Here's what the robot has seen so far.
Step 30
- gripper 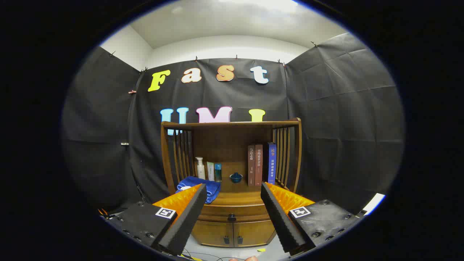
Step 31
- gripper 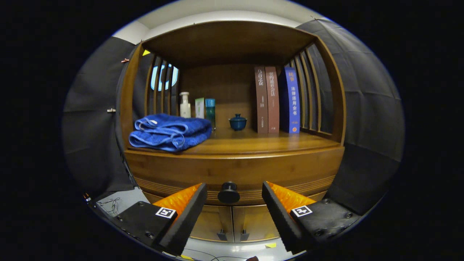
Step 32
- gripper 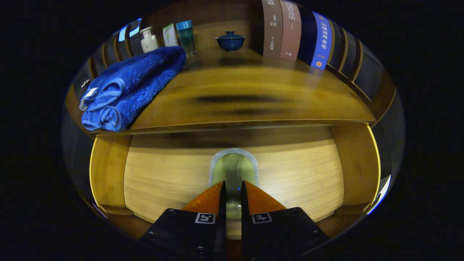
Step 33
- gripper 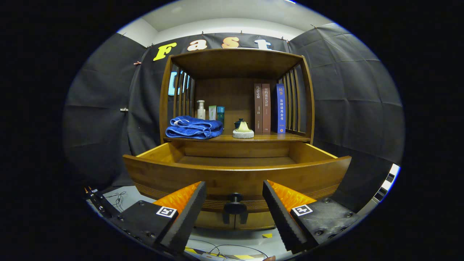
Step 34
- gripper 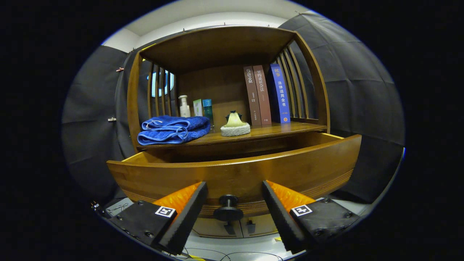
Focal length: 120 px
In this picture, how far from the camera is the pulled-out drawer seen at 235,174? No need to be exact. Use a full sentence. The distance from the camera to the pulled-out drawer seen at 235,174 comes out to 135 millimeters.
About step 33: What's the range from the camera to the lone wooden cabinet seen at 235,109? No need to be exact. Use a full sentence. The estimated depth of the lone wooden cabinet seen at 235,109 from the camera is 676 millimeters.
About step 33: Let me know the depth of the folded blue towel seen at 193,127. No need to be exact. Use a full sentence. The range from the camera to the folded blue towel seen at 193,127 is 360 millimeters.
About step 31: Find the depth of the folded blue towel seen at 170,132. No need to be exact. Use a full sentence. Judging by eye, the folded blue towel seen at 170,132 is 207 millimeters from the camera.
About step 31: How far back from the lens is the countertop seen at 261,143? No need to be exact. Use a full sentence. Looking through the camera, the countertop seen at 261,143 is about 253 millimeters away.
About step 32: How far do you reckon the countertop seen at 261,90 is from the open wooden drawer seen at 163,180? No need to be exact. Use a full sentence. The countertop seen at 261,90 and the open wooden drawer seen at 163,180 are 207 millimeters apart.
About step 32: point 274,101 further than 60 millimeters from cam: Yes.
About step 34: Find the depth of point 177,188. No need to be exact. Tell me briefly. The camera sees point 177,188 at a depth of 138 millimeters.
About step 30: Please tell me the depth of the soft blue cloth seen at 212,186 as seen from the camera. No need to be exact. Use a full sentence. From the lens, the soft blue cloth seen at 212,186 is about 484 millimeters away.
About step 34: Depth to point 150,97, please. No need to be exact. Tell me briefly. Point 150,97 sits 312 millimeters from the camera.
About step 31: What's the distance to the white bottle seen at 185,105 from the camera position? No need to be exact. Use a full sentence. Relative to the camera, the white bottle seen at 185,105 sits at a depth of 412 millimeters.
